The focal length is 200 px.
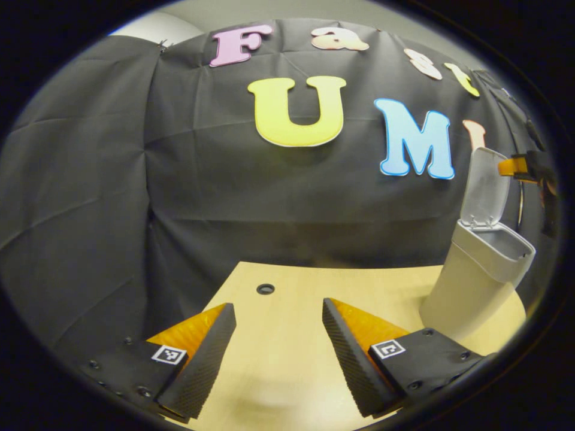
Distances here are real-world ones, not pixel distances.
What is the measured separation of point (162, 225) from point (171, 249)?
0.639ft

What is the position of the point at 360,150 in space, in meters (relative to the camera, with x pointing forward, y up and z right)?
(0.731, 0.310, 0.313)

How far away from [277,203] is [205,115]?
0.628 m

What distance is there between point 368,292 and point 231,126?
995mm

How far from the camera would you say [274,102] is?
714 mm

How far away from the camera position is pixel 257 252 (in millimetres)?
956

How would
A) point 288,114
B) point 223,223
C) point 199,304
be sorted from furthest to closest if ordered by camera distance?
1. point 199,304
2. point 223,223
3. point 288,114

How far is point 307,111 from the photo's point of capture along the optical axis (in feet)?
2.345

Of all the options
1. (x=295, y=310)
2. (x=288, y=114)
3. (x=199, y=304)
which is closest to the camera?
(x=295, y=310)

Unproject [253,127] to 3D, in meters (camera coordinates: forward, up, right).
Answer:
(0.768, 0.447, -0.143)

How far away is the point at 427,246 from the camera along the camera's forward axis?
2.606 ft

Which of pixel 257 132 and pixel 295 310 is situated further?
pixel 257 132

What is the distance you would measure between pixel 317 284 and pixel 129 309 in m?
1.121

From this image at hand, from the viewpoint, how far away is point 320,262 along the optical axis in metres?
0.916

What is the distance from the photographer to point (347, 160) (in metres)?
0.752

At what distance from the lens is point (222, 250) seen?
0.990 m

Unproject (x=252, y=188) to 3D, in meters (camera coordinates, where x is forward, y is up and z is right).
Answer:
(0.856, 0.142, -0.158)

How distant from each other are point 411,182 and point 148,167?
141.4 centimetres

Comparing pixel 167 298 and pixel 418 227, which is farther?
pixel 167 298

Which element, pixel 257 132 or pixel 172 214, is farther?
pixel 172 214

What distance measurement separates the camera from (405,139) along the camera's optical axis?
26.44 inches

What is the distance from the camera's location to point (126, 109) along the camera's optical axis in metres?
0.623

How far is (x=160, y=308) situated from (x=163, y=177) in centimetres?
104.1
